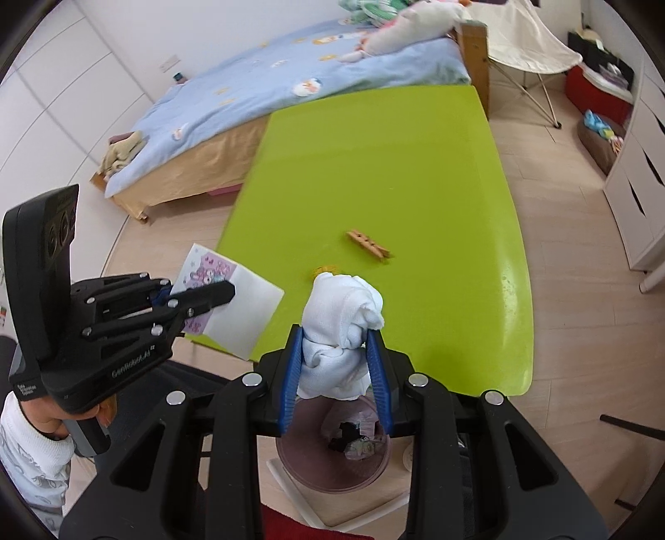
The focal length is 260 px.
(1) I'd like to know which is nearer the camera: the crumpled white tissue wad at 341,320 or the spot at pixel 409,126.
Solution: The crumpled white tissue wad at 341,320
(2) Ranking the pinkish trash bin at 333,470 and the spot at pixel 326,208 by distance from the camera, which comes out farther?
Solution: The pinkish trash bin at 333,470
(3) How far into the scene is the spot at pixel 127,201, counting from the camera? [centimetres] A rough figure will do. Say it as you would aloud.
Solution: One hundred fourteen centimetres
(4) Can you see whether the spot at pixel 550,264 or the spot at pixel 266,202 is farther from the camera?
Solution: The spot at pixel 550,264
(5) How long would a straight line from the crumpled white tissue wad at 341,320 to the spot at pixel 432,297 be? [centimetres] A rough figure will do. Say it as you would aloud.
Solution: Eighteen centimetres
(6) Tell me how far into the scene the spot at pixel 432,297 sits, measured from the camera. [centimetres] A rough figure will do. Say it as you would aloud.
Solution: Twenty-five centimetres
